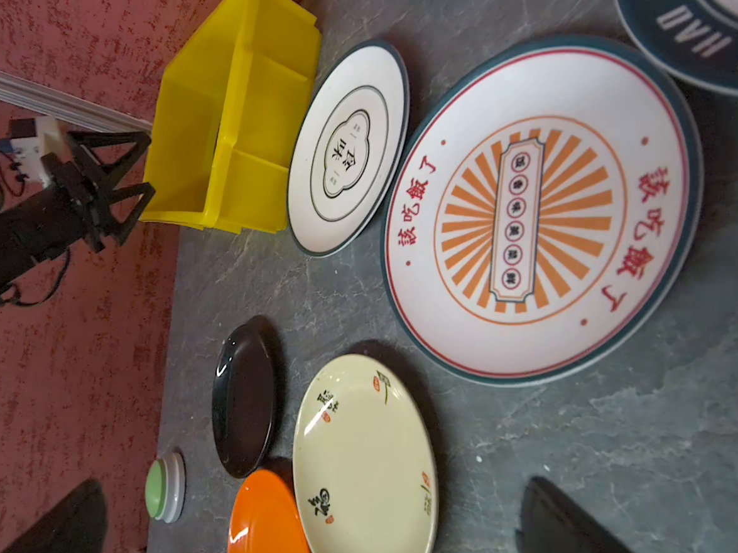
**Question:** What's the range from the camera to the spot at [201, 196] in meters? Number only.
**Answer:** 0.718

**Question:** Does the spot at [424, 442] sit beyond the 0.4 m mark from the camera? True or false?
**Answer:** False

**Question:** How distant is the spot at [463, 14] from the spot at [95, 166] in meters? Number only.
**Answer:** 0.346

